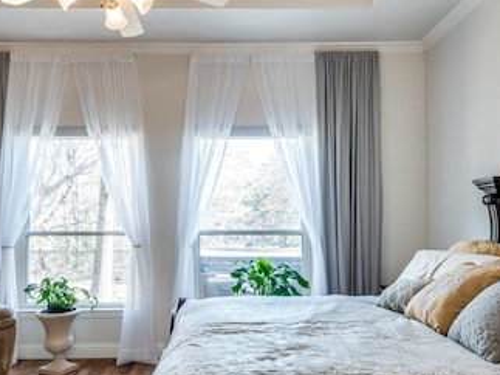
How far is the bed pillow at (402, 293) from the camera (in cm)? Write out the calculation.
Edge pixels: (376, 304), (429, 281)
True size: about 30.4 cm
Size in the image = sqrt((429 - 376)^2 + (304 - 281)^2) = 58 px
Focal length: about 480 px
Distance = focal length * true size / size in the image = 480 * 30.4 / 58 = 251.6 cm
